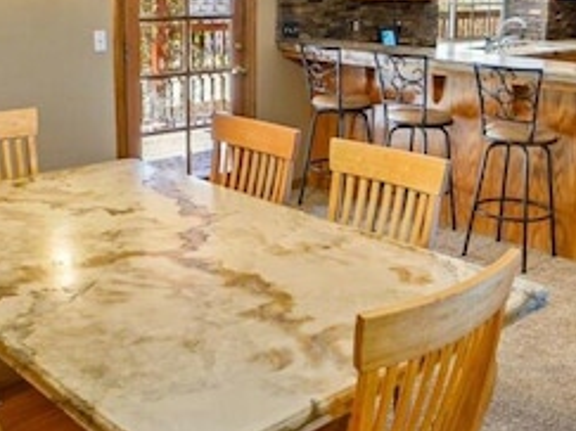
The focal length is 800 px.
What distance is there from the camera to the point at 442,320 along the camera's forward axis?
1327 mm

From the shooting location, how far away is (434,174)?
223 centimetres

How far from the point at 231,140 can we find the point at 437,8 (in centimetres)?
362

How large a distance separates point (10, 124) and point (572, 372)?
233 centimetres

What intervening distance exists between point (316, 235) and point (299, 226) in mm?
94

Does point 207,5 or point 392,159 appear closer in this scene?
point 392,159

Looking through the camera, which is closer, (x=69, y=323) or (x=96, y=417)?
(x=96, y=417)

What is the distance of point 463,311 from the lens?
4.48 ft

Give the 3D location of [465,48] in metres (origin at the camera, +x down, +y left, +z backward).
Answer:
(-1.12, -1.18, -5.25)

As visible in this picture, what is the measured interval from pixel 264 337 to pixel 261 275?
326 millimetres

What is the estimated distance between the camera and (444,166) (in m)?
2.22

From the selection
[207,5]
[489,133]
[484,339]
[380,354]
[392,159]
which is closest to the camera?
[380,354]

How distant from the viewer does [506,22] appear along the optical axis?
24.4ft

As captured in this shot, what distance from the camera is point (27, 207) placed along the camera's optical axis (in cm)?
248

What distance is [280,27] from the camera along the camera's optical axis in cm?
519

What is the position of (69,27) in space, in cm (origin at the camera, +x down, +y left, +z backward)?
(-101, 117, -423)

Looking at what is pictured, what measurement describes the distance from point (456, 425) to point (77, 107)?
3267 mm

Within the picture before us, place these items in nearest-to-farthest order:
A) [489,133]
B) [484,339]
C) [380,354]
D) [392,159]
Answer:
[380,354]
[484,339]
[392,159]
[489,133]

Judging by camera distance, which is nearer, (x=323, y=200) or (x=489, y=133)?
(x=489, y=133)

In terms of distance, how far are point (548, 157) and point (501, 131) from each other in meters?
0.38

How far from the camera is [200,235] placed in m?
2.24

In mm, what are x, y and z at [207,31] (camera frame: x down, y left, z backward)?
(-1141, 498, -4879)

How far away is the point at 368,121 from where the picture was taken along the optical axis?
16.8 feet
